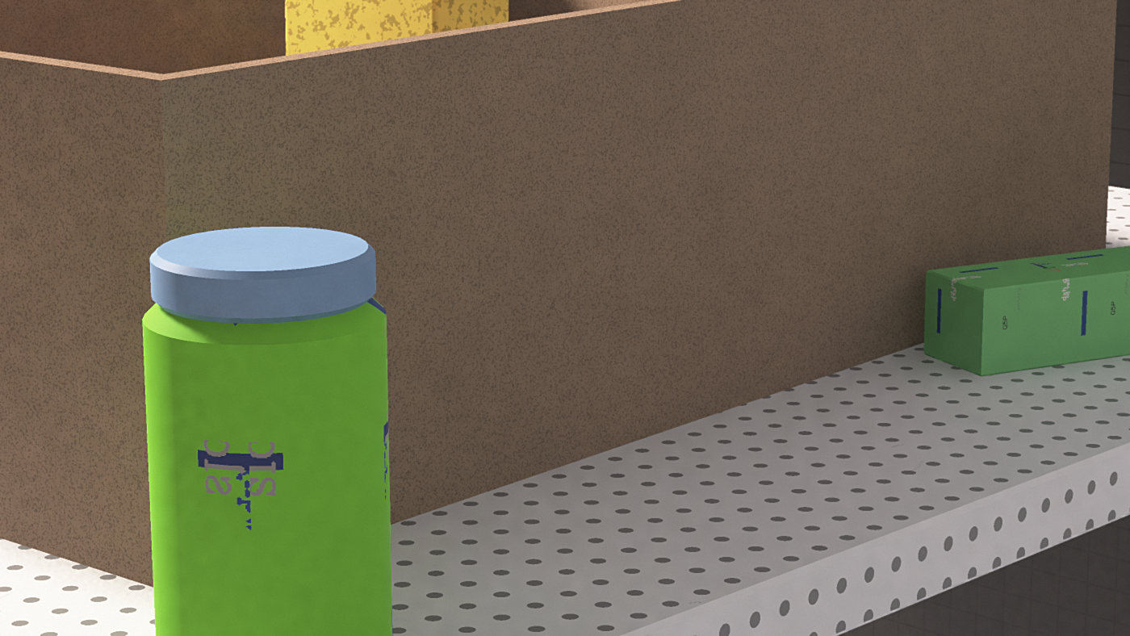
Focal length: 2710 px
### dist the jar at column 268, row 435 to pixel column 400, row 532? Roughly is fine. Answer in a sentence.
It comes to 20 cm.

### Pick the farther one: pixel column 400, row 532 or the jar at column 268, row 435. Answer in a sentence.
Pixel column 400, row 532 is the more distant one.

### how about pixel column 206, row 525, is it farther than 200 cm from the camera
No

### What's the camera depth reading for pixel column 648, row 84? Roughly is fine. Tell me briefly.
Estimated at 103 cm.

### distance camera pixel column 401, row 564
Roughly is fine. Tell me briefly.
92 cm.

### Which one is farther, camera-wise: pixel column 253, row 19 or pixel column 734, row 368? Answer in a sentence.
I think pixel column 253, row 19.

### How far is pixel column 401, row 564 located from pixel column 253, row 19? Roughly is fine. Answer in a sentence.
It comes to 55 cm.

